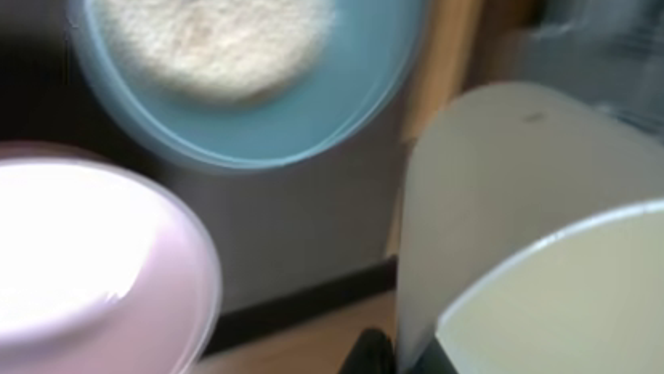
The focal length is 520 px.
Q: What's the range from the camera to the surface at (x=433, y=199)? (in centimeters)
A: Roughly 9.6 centimeters
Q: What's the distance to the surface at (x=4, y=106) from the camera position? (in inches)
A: Roughly 7.5 inches
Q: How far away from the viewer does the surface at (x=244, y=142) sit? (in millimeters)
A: Roughly 209 millimeters
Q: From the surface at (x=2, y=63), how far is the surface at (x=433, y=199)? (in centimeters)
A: Roughly 16.4 centimeters
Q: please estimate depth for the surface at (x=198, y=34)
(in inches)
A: Roughly 7.8 inches
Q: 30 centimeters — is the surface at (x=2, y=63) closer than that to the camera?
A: Yep
